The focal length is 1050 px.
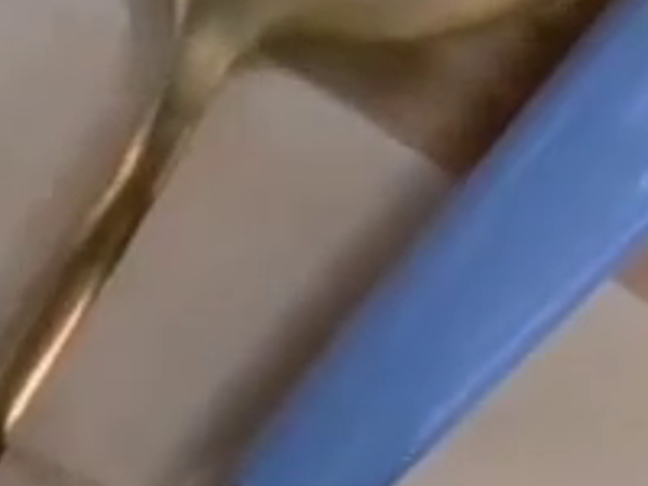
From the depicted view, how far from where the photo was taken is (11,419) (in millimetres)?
93

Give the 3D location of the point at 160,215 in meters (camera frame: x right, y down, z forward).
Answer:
(-0.014, -0.002, 0.087)

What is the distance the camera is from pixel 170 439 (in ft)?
0.321

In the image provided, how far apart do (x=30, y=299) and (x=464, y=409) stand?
40 millimetres

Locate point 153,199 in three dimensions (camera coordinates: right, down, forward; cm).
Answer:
(-1.4, -0.4, 8.6)

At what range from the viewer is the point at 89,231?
0.086m

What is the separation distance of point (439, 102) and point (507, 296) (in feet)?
0.055

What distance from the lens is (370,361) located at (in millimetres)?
93

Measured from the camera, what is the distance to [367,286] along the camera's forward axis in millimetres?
95

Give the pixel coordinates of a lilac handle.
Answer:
(623, 140)

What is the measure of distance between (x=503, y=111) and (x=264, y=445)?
0.036 m

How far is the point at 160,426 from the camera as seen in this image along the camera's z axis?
0.318ft

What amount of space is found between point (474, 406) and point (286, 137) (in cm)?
3.4

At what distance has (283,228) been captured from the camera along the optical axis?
0.090 metres

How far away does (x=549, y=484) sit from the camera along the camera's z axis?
110 mm
